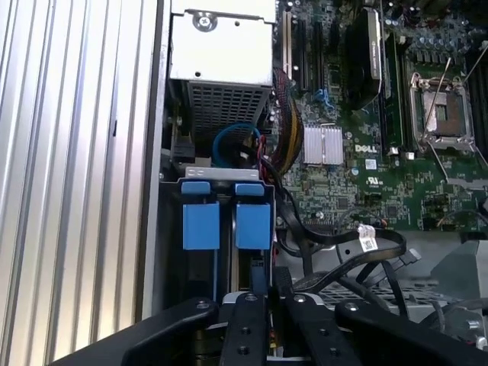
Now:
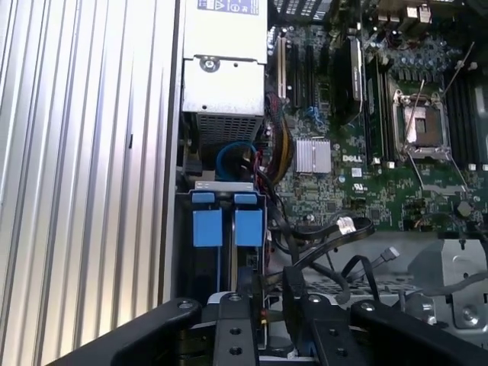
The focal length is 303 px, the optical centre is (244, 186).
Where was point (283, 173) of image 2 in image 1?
[291, 162]
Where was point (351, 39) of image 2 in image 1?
[368, 10]
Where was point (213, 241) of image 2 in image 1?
[208, 242]
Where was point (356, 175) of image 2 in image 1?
[370, 168]
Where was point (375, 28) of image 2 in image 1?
[391, 4]
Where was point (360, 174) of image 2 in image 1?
[374, 167]
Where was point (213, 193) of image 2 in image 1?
[208, 182]
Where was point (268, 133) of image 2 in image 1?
[271, 118]
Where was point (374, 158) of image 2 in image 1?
[392, 148]
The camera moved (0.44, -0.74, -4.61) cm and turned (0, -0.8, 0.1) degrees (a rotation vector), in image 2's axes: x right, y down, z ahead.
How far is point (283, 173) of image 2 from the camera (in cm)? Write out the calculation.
Match in image 1: (291, 162)
Lens distortion: small
Without the rotation = (291, 162) rotated by (0, 0.8, -0.1) degrees = (295, 162)
Disparity in x = 295 - 283 = 12 px
Pixels from centre = 295 - 244 = 51 px
Depth = (focal length * move right - pixels from centre * move ahead) / disparity = (303 * 0.44 - 51 * (-4.61)) / 12 = (133.32 - (-235.11)) / 12 = 368.43 / 12 = 30.7 cm
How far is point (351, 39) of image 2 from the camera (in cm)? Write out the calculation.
Match in image 1: (368, 10)
Lens distortion: small
Without the rotation = (368, 10) rotated by (0, 0.8, -0.1) degrees = (373, 9)
Disparity in y = 9 - 39 = -30 px
Pixels from centre = 9 - 186 = -177 px
Depth = (focal length * move down - pixels from centre * move ahead) / disparity = (303 * (-0.74) - (-177) * (-4.61)) / (-30) = (-224.22 - 815.97) / (-30) = -1040.19 / (-30) = 34.7 cm
